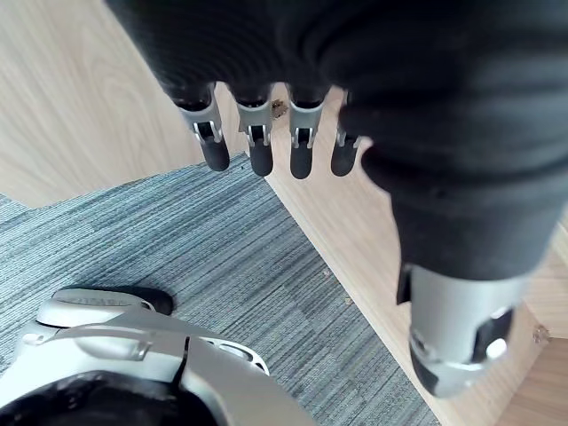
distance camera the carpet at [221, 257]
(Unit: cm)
I'd estimate 58.1 cm.
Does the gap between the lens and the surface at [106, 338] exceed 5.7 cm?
Yes.
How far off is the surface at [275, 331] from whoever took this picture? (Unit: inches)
Somewhere near 22.5 in.
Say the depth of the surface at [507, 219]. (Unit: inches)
The depth is 1.7 in.
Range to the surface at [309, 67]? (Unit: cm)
6.0 cm or so.
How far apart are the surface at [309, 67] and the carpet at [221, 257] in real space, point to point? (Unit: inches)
Around 21.9 in.
